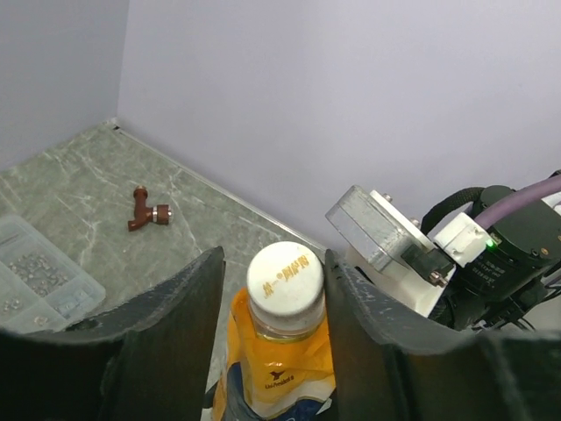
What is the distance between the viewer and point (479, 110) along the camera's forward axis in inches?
25.71

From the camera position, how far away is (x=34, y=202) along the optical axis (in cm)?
67.3

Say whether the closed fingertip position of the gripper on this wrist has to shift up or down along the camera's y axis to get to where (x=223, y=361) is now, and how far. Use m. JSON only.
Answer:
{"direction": "down", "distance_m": 0.221}

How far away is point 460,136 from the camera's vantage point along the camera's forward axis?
68.5 cm

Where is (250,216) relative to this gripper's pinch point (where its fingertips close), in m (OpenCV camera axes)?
(-0.065, -0.005, 0.708)

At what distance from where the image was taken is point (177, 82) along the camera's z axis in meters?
0.824

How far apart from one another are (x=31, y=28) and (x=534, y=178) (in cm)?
89.3

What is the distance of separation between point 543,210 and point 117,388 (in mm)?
253

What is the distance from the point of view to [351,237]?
185 mm

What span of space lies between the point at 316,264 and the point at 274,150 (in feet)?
2.313

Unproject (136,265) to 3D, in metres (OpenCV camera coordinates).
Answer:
(-0.250, 0.095, 0.660)

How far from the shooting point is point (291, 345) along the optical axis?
0.152 m

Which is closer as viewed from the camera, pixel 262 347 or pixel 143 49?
pixel 262 347

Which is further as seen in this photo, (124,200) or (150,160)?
(150,160)

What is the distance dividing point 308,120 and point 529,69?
388 millimetres

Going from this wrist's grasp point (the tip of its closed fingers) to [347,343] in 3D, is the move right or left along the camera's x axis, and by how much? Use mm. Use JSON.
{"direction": "right", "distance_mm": 18}

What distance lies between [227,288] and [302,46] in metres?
0.465

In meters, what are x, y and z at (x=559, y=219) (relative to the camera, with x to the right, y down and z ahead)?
(0.171, 0.006, 0.226)

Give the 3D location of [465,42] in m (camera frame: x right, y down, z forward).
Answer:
(0.301, -0.274, 0.608)

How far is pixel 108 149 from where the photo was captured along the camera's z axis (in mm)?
835

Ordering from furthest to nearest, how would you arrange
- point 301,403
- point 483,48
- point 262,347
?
point 483,48
point 301,403
point 262,347

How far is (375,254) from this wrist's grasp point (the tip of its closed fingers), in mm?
54

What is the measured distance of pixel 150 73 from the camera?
0.835m

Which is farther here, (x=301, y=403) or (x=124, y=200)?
(x=124, y=200)

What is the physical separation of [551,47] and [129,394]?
0.734 metres

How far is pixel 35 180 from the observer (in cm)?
70.6

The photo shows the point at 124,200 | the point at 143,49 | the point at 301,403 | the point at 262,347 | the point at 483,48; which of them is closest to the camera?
the point at 262,347
